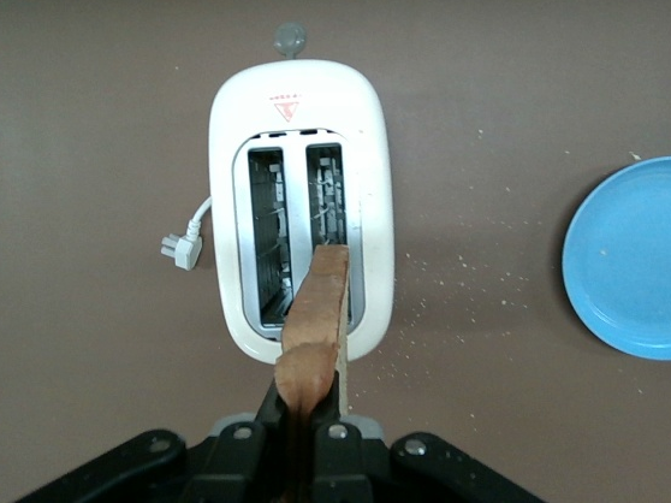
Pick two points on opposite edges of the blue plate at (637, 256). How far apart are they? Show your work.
Physical span ≈ 19.0 cm
Opposite edges: (638, 163), (638, 355)
Apparent span = 355 - 163 = 192 px
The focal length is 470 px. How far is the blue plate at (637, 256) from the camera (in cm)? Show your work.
Depth = focal length × physical span / apparent span = 470 × 19.0 / 192 = 46.5 cm
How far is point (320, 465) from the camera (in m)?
0.10
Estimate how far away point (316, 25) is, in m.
0.47
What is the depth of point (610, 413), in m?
0.49
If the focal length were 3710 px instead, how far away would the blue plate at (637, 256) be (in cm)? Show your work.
Depth = focal length × physical span / apparent span = 3710 × 19.0 / 192 = 367.1 cm
